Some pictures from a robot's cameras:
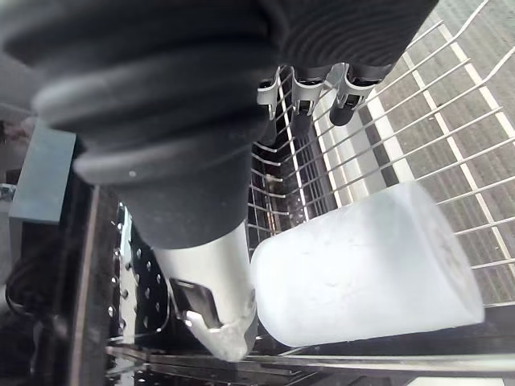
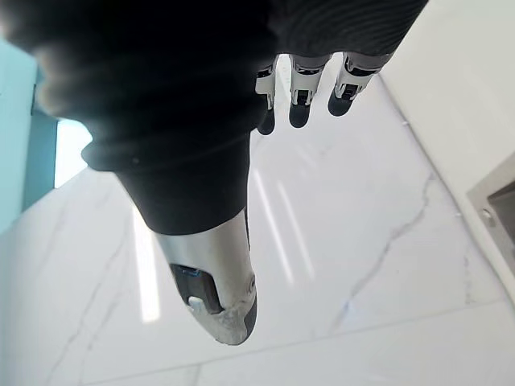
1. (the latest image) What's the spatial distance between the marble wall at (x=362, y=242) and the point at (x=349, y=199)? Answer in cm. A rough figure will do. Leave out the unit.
10
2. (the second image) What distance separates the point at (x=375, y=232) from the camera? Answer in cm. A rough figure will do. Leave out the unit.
50
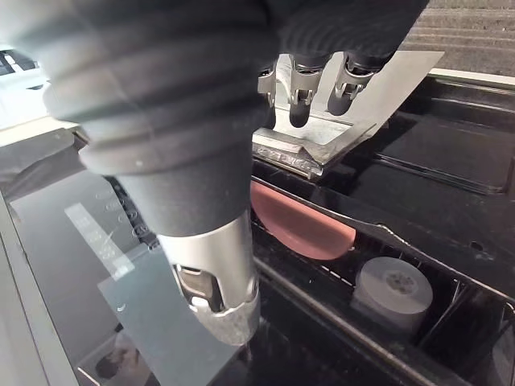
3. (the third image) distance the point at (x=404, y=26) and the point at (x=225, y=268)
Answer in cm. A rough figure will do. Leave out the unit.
9
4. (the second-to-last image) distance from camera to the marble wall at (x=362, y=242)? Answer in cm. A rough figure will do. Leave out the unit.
51
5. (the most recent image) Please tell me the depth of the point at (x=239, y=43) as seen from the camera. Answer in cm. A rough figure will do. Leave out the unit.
5
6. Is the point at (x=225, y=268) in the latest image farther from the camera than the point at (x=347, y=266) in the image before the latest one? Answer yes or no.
No.
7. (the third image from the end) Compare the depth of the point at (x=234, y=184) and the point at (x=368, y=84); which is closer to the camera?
point at (x=234, y=184)
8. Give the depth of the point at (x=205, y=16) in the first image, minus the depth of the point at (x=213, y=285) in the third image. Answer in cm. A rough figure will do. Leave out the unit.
-3
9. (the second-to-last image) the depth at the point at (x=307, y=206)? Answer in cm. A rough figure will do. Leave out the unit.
58
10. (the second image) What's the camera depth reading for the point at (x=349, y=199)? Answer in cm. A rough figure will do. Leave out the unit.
54
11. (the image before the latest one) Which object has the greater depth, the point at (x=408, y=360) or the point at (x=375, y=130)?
point at (x=375, y=130)
